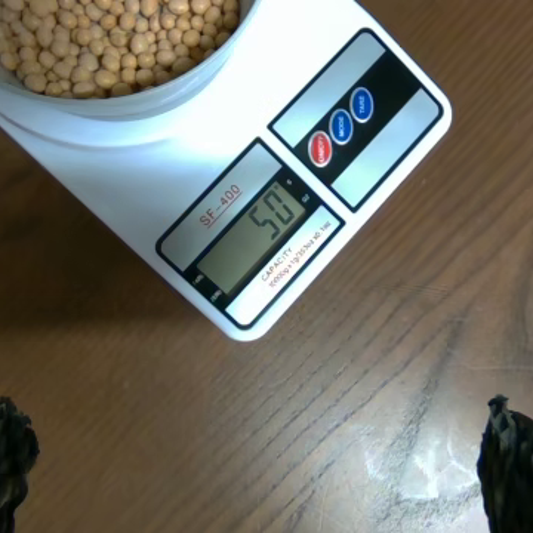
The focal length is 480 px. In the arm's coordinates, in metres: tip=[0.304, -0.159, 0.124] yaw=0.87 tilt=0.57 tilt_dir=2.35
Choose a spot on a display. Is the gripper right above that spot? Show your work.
Display: at (273, 216)
Spot straight below the gripper: (244, 371)
Error right in the image ≈ 0.011 m
Error up in the image ≈ 0.069 m
Image right, in the arm's axes = (cos(yaw), sin(yaw)) = (cos(0.87), sin(0.87)) = (0.645, 0.764)
Image up, in the arm's axes = (-sin(yaw), cos(yaw)) = (-0.764, 0.645)
Move = error right × image right + error up × image up = 0.011 × (0.645, 0.764) + 0.069 × (-0.764, 0.645) = (-0.046, 0.053) m
New position = tip + move = (0.304, -0.159) + (-0.046, 0.053) = (0.258, -0.106) m
Distance to move = √((-0.046)² + 0.053²) = 0.070 m
Lined up (within 0.02 m)? 0.070 ≥ 0.02, so no
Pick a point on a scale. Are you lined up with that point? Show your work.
Scale: at (236, 182)
Spot straight below the gripper: (244, 371)
Error right in the image ≈ -0.005 m
Error up in the image ≈ 0.083 m
Image right, in the arm's axes = (cos(yaw), sin(yaw)) = (cos(0.87), sin(0.87)) = (0.645, 0.764)
Image up, in the arm's axes = (-sin(yaw), cos(yaw)) = (-0.764, 0.645)
Move = error right × image right + error up × image up = -0.005 × (0.645, 0.764) + 0.083 × (-0.764, 0.645) = (-0.067, 0.050) m
New position = tip + move = (0.304, -0.159) + (-0.067, 0.050) = (0.237, -0.109) m
Distance to move = √((-0.067)² + 0.050²) = 0.084 m
Lined up (within 0.02 m)? 0.084 ≥ 0.02, so no
